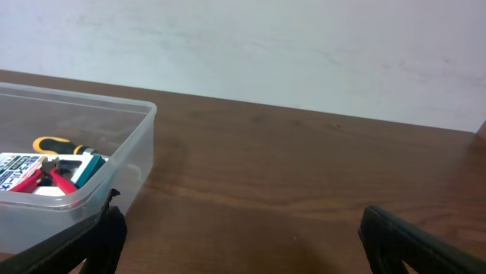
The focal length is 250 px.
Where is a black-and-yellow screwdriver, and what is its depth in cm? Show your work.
Pixel: (48, 144)
Edges: (32, 144), (87, 146)
Size in pixels = sqrt((87 - 32)^2 + (146 - 144)^2) = 55 px
True size ≈ 7.2 cm
Depth = focal length * true size / size in pixels = 250 * 7.2 / 55 = 32.7 cm
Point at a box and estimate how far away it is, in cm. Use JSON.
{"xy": [105, 122], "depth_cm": 34.7}
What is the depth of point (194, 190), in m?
0.342
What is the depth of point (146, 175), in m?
0.349
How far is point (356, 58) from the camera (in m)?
0.519
